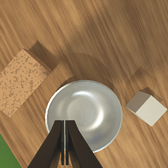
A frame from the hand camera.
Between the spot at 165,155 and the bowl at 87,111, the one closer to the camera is the bowl at 87,111.
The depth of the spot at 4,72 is 19 cm.
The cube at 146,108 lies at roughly 26 cm from the camera.
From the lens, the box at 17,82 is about 19 cm away.
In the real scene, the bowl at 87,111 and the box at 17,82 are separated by 14 cm, point to point.
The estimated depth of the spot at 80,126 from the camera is 28 cm.
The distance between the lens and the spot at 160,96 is 30 cm.
